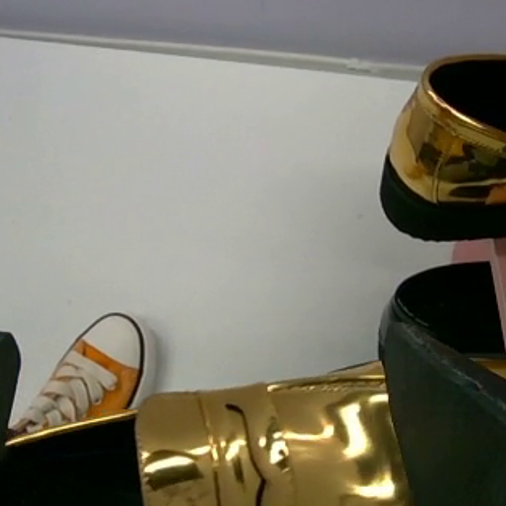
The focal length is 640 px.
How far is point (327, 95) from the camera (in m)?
0.727
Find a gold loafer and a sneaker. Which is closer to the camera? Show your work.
Gold loafer: at (487, 158), depth ≈ 32.3 cm
Sneaker: at (100, 376), depth ≈ 54.6 cm
Compare the depths: 32.3 < 54.6
Closer: gold loafer
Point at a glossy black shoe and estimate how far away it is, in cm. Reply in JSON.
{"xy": [448, 302], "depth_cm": 44.5}
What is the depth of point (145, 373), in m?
0.563
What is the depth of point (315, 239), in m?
0.632
